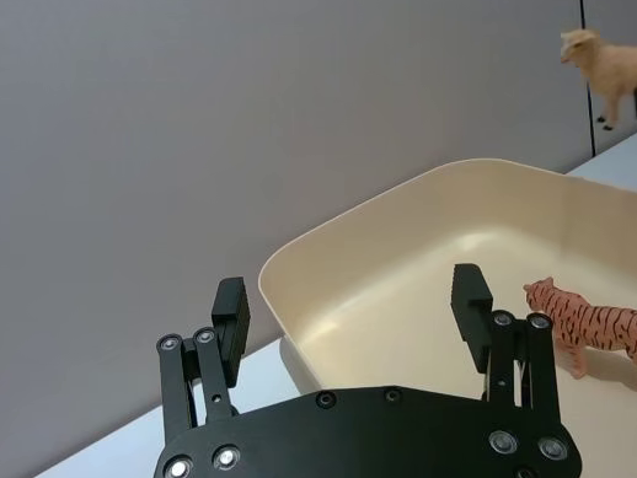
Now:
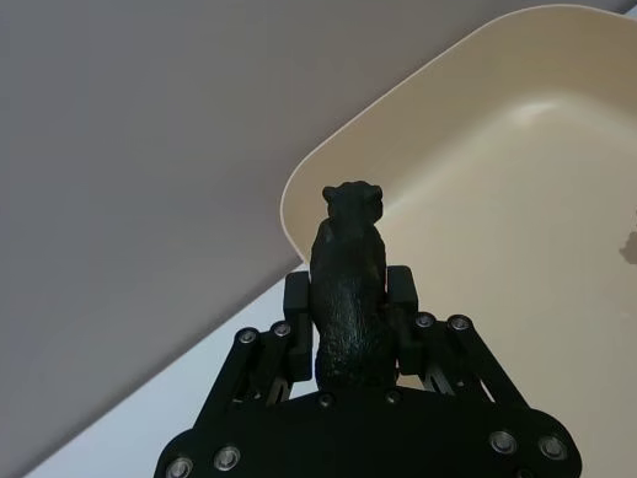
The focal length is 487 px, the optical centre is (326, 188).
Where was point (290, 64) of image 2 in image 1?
[283, 170]
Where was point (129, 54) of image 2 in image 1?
[174, 141]
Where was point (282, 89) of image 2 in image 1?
[274, 186]
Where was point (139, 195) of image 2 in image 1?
[156, 245]
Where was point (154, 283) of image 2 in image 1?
[149, 325]
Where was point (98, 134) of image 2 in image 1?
[141, 191]
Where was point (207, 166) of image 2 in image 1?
[210, 233]
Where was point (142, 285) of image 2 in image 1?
[139, 324]
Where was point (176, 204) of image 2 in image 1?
[181, 259]
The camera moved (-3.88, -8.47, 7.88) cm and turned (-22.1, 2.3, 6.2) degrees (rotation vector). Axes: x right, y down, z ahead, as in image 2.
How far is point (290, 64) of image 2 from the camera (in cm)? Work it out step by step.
Match in image 1: (283, 170)
Lens distortion: small
Corrected for the turn = (283, 170) rotated by (22.1, -2.3, -6.2) degrees = (245, -25)
Disparity in y = -25 - 64 = -89 px
Pixels from centre = -25 - 188 = -213 px
Depth = (focal length * move down - pixels from centre * move ahead) / disparity = (487 * (-8.47) - (-213) * 7.88) / (-89) = (-4124.89 - (-1678.44)) / (-89) = -2446.45 / (-89) = 27.5 cm
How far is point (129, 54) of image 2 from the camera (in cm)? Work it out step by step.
Match in image 1: (174, 141)
Lens distortion: small
Corrected for the turn = (174, 141) rotated by (22.1, -2.3, -6.2) degrees = (117, -47)
Disparity in y = -47 - 54 = -101 px
Pixels from centre = -47 - 188 = -235 px
Depth = (focal length * move down - pixels from centre * move ahead) / disparity = (487 * (-8.47) - (-235) * 7.88) / (-101) = (-4124.89 - (-1851.8)) / (-101) = -2273.09 / (-101) = 22.5 cm
